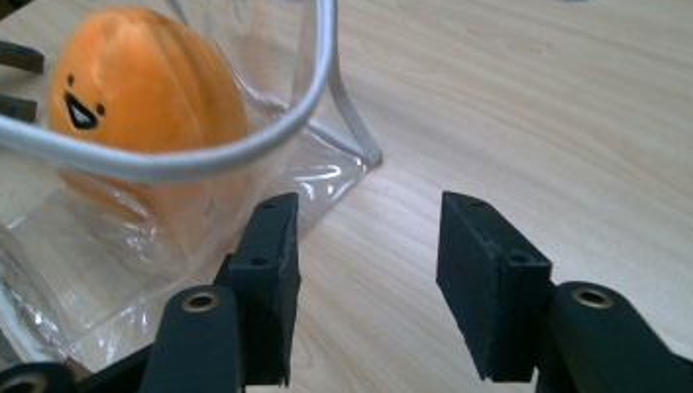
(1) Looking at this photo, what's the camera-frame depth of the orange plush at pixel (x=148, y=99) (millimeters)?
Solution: 205 mm
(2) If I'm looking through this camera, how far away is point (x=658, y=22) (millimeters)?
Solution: 351 mm
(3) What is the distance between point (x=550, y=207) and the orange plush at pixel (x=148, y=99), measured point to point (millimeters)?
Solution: 243 mm
